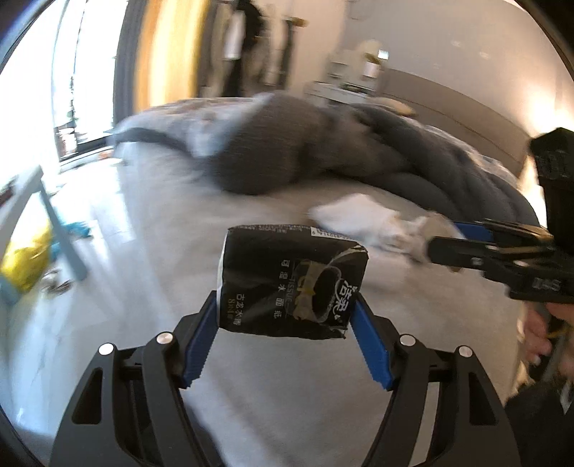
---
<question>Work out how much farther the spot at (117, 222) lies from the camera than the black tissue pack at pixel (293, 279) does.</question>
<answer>15.4 cm</answer>
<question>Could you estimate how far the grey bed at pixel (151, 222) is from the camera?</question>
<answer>25.0 cm</answer>
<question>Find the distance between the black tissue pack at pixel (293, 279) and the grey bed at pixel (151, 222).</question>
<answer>23.4 cm</answer>
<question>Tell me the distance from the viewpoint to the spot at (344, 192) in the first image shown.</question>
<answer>38.4 cm</answer>
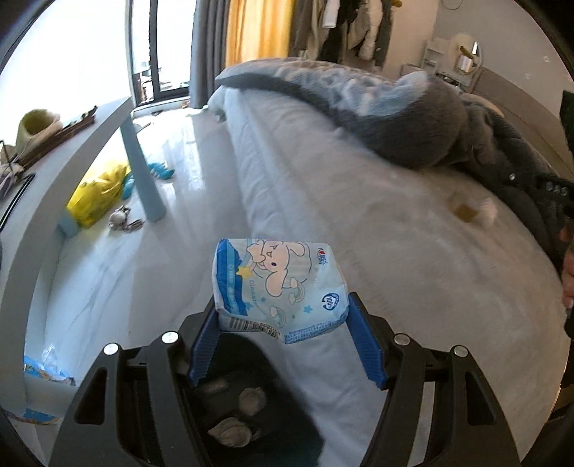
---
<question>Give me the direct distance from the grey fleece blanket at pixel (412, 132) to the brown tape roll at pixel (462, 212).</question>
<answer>10.9 cm</answer>
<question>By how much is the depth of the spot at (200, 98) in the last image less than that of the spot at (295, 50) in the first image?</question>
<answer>30.4 cm</answer>
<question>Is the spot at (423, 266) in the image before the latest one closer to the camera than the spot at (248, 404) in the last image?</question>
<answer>Yep</answer>
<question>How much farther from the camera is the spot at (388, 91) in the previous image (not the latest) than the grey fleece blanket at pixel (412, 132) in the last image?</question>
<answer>134.6 cm</answer>
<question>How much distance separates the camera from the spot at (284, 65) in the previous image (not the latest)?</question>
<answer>150.1 cm</answer>
